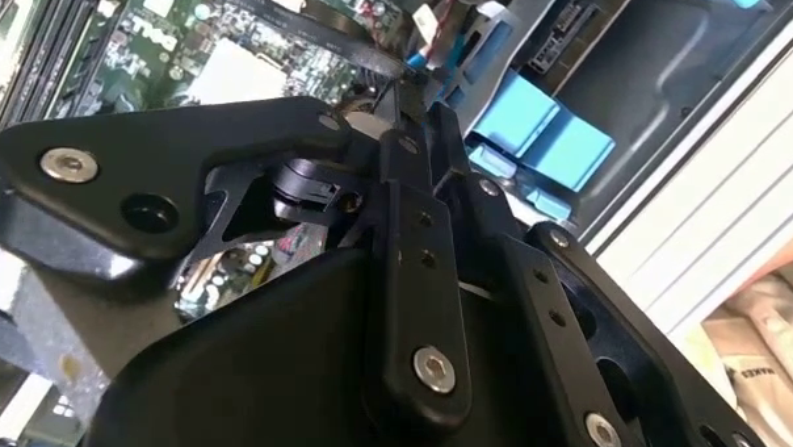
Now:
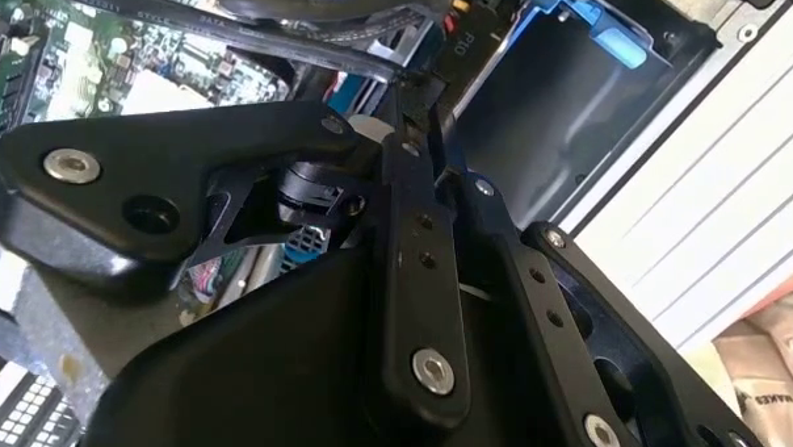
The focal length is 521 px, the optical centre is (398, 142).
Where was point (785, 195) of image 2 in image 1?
[782, 170]
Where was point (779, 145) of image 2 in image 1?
[778, 124]
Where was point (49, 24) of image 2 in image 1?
out of view
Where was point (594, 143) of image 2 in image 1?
[694, 82]
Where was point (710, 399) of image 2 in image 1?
on the gripper
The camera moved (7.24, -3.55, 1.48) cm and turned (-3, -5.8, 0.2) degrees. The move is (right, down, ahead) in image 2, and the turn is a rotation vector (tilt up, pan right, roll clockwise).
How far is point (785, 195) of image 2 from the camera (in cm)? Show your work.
In image 1: (782, 170)
Lens distortion: small
Without the rotation = (782, 170) rotated by (3, 5.8, -0.2) degrees = (870, 142)
Parallax in x = 870 - 785 = 85 px
Pixels from centre = 870 - 398 = 472 px
Depth = (focal length · move right - pixels from centre · move ahead) / parallax = (521 · 7.24 - 472 · 1.48) / 85 = (3772.04 - 698.56) / 85 = 3073.48 / 85 = 36.2 cm
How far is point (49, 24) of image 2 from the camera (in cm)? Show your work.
In image 1: out of view, so can't triangulate
Depth ≈ 28.6 cm
